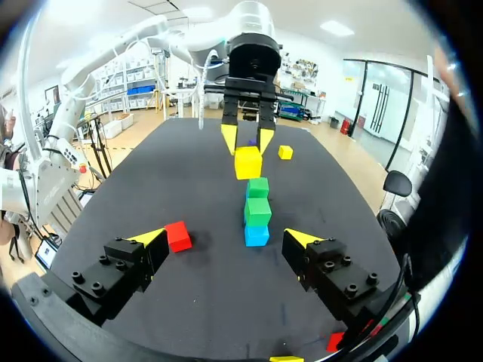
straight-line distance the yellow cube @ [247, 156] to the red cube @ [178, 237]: 13.7 cm
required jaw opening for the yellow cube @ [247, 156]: 3.3 cm
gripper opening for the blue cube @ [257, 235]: 3.3 cm
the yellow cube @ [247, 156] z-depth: 18.9 cm
